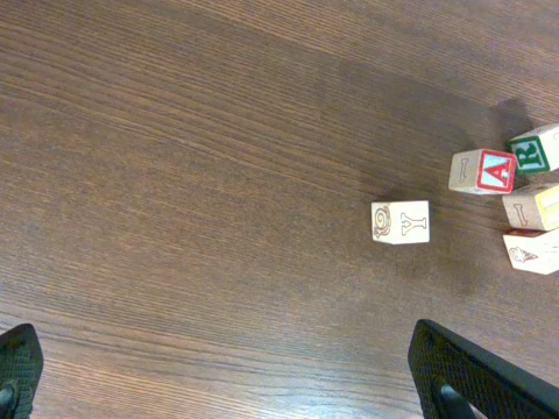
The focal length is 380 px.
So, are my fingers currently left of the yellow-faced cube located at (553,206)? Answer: Yep.
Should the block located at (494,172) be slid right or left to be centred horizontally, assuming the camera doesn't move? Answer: left
